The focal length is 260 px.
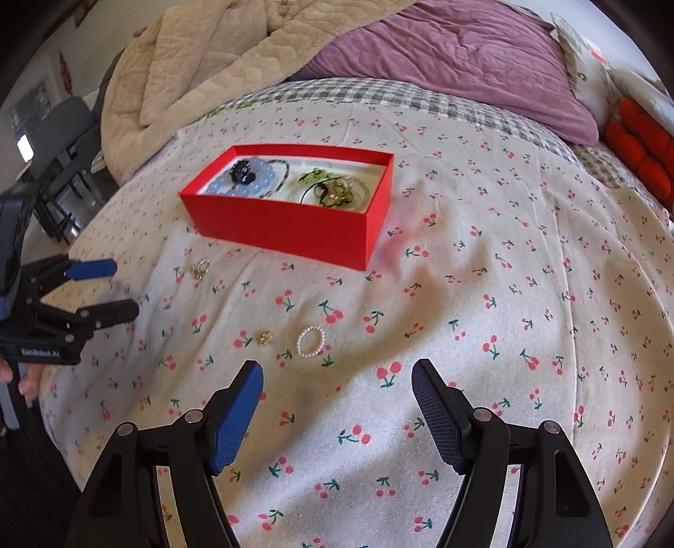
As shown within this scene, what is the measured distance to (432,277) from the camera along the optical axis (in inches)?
7.29

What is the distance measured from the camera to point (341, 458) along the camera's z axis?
12.2 cm

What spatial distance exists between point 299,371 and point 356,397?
1.68 inches

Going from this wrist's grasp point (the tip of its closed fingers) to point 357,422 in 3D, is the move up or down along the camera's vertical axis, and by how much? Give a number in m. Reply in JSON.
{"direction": "down", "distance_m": 0.032}

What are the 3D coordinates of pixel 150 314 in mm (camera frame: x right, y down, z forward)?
(-169, 16, 190)

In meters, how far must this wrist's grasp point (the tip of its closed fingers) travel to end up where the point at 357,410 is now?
0.03

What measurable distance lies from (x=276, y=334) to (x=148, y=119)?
77.2 centimetres

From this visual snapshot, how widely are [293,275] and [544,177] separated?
1.165 feet

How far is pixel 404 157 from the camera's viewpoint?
26.6 cm

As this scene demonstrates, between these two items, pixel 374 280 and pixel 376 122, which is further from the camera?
pixel 376 122

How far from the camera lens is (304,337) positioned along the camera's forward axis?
17.1 centimetres

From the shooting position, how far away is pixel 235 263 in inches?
8.32

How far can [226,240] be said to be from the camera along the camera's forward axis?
231mm

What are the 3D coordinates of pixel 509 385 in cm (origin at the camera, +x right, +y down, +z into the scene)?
(11.3, 5.8, 13.7)

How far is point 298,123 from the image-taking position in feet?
1.11

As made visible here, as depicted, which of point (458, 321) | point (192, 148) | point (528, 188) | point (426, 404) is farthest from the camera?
point (192, 148)

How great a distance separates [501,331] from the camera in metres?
0.15

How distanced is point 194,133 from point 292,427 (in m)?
0.57

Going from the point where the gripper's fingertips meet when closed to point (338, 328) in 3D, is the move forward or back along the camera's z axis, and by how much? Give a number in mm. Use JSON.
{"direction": "forward", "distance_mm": 42}

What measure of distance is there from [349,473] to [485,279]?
159 millimetres

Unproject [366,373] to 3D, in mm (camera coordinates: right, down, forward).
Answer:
(16, 43, 142)

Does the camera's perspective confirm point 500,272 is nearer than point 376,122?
Yes

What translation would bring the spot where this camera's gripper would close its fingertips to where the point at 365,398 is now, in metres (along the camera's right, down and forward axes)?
(0.014, 0.020, 0.007)

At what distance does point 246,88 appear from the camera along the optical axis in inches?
16.69

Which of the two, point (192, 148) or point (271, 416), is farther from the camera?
point (192, 148)

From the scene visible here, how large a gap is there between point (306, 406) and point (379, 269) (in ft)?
0.38

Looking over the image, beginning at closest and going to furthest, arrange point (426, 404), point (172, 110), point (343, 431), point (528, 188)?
point (426, 404) < point (343, 431) < point (528, 188) < point (172, 110)
